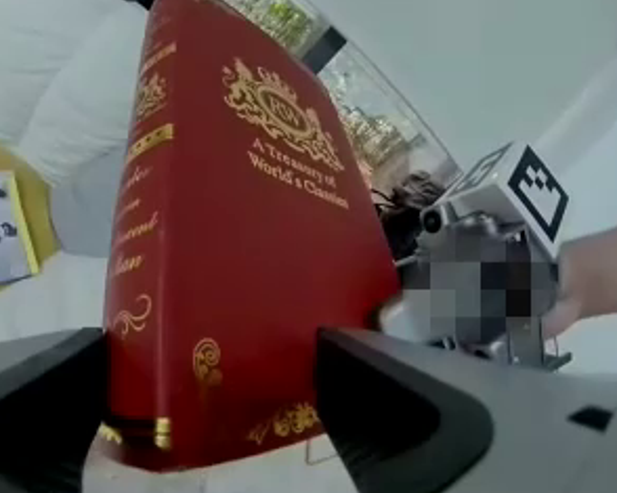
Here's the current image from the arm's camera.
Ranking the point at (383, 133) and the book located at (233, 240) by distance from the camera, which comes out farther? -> The point at (383, 133)
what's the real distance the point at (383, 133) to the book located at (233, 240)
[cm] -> 151.8 cm
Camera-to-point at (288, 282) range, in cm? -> 11.9 cm
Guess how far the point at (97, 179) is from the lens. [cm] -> 43.8 cm
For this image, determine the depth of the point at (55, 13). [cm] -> 32.1 cm
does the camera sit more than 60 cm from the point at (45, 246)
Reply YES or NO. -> NO
